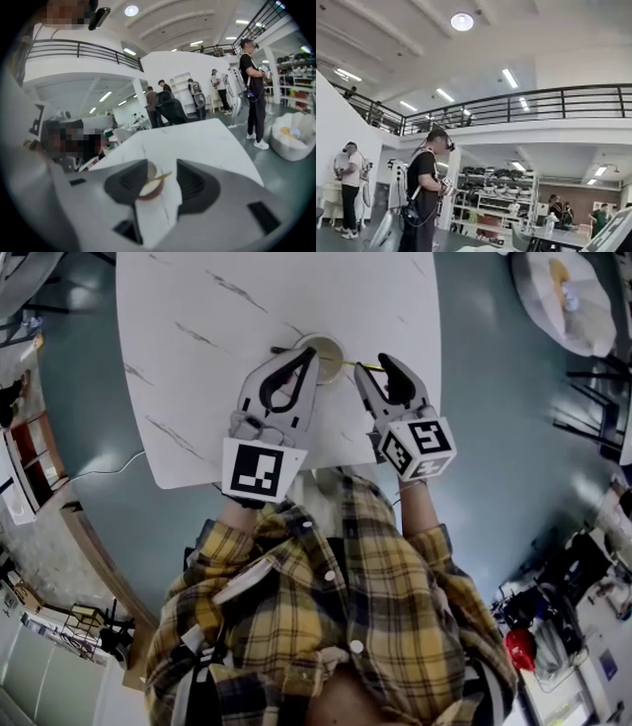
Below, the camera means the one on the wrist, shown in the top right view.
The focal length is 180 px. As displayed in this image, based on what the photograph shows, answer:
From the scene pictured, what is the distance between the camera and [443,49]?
6414 millimetres

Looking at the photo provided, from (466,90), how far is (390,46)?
129.10 inches

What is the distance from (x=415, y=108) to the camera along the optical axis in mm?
8581

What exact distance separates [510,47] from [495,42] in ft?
1.639

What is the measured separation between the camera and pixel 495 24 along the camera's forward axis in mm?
5681

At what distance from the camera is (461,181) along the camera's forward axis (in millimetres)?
4748

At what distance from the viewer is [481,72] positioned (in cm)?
652.6

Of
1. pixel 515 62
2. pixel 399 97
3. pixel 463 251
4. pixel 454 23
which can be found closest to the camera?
pixel 463 251

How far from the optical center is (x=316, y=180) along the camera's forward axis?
7.248 ft

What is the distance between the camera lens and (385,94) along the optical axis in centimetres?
747.3

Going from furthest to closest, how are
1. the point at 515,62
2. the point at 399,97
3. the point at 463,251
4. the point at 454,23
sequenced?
the point at 399,97, the point at 515,62, the point at 454,23, the point at 463,251

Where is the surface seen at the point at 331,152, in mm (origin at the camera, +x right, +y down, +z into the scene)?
(-2542, 350, 2615)

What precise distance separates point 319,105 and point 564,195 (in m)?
8.721

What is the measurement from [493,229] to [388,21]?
22.464ft

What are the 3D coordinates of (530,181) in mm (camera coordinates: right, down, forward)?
(1259, 1135, 4022)

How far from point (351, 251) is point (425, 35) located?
6544 mm

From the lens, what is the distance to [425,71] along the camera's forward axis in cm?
664.9

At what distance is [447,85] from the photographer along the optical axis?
7161mm

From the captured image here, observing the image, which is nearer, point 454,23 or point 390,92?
point 454,23

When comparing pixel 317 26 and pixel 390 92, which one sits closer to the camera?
pixel 317 26

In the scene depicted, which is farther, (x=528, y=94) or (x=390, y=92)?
(x=390, y=92)

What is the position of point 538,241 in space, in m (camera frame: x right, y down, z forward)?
(0.733, 1.095, 1.678)

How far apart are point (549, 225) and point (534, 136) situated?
102.10 inches
